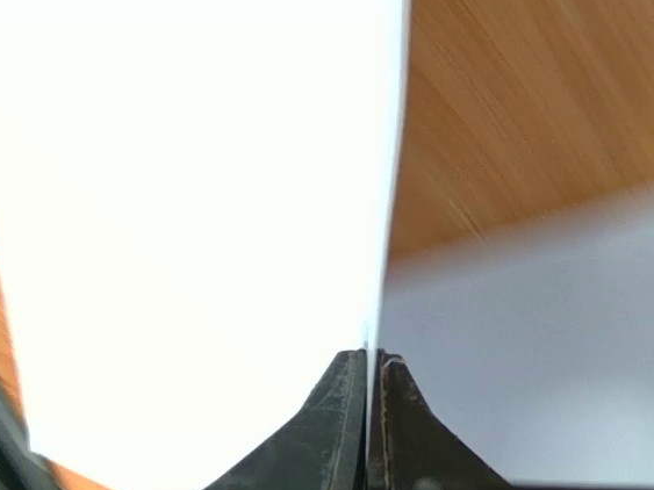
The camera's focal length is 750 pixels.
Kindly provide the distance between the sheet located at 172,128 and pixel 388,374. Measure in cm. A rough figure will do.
~10 centimetres

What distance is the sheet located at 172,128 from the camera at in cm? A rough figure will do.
~19 centimetres

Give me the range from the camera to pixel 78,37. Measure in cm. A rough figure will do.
~19 centimetres

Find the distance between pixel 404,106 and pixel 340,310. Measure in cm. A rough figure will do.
~5 centimetres

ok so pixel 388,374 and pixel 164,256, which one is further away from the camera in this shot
Pixel 164,256

